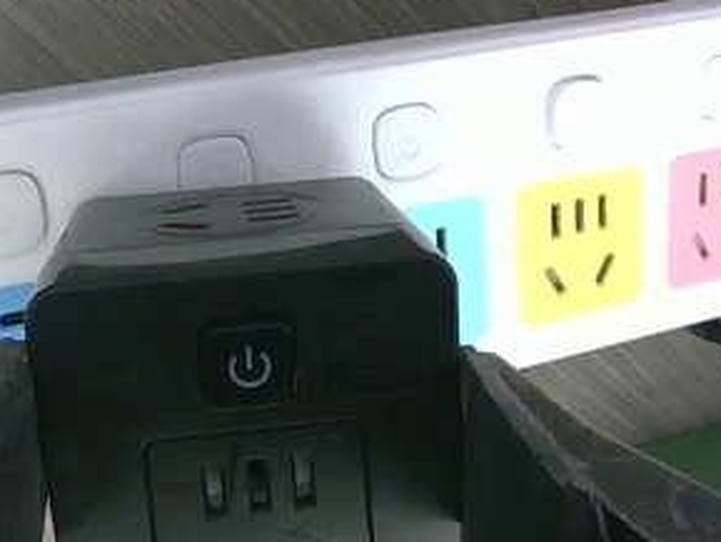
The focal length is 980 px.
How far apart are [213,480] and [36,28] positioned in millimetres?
166

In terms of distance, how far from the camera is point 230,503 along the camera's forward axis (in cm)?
13.3

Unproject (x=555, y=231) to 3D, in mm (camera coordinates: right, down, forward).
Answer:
(42, -9, 219)

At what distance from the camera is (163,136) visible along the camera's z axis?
0.18 m

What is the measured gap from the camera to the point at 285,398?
132 mm

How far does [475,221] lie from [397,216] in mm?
63

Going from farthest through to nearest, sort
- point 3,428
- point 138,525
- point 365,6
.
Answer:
point 365,6 → point 138,525 → point 3,428

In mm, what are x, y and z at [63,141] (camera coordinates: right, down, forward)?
(-55, -24, 178)

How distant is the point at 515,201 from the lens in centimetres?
21.4

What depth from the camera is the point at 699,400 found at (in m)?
0.38

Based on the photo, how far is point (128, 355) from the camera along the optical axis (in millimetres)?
126

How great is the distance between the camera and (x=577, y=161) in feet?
0.71

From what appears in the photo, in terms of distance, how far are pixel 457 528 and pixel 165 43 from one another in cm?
17.3

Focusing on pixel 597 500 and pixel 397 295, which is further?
pixel 397 295

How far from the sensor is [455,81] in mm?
202

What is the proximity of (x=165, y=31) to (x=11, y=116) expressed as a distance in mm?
99

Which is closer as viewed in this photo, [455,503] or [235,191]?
[455,503]
